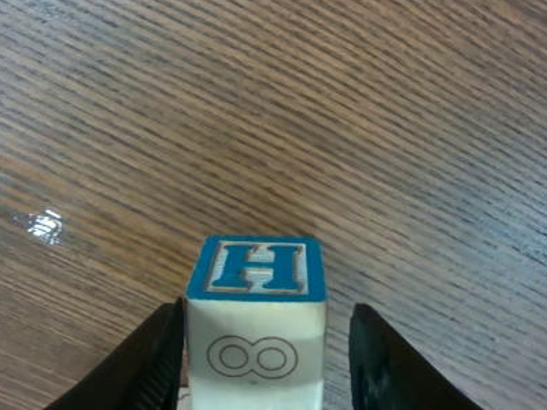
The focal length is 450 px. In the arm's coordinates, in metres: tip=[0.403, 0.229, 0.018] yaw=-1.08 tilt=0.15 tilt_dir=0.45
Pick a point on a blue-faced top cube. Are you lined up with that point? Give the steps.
Blue-faced top cube: at (257, 268)
Going straight down, the gripper lands at: (264, 325)
Offset right in the picture: about -0.002 m
Offset up in the picture: about 0.008 m
Picture right, in the arm's axes = (cos(yaw), sin(yaw)) = (cos(-1.08), sin(-1.08)) = (0.471, -0.882)
Picture up, in the arm's axes = (-sin(yaw), cos(yaw)) = (0.882, 0.471)
Move = offset right * picture right + offset up * picture up = -0.002 * (0.471, -0.882) + 0.008 * (0.882, 0.471) = (0.006, 0.006) m
Goal = tip + move = (0.403, 0.229) + (0.006, 0.006) = (0.409, 0.235) m
Length of the move = sqrt(0.006^2 + 0.006^2) = 0.008 m
Lined up (within 0.02 m)? 0.008 < 0.02, so yes
